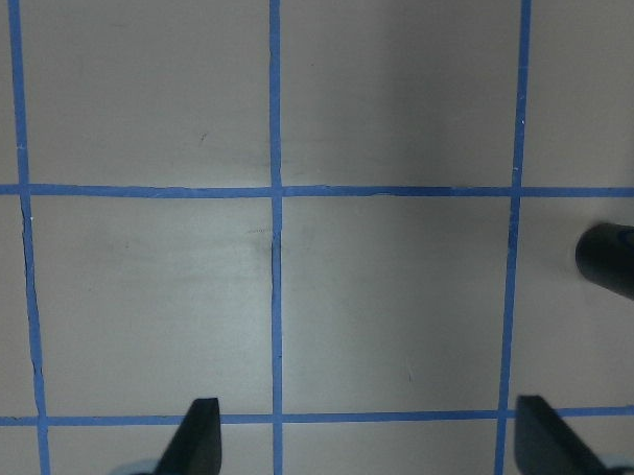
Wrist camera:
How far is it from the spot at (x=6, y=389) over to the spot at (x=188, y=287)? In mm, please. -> around 215 millimeters
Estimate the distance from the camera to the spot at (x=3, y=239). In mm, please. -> around 477 millimeters
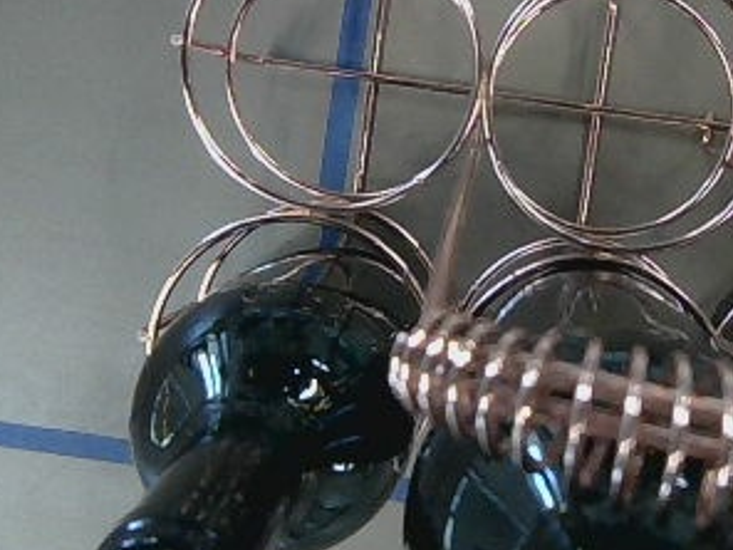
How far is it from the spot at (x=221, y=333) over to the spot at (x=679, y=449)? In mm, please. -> around 182 millimeters
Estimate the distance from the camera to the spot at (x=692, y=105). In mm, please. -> around 427 millimeters
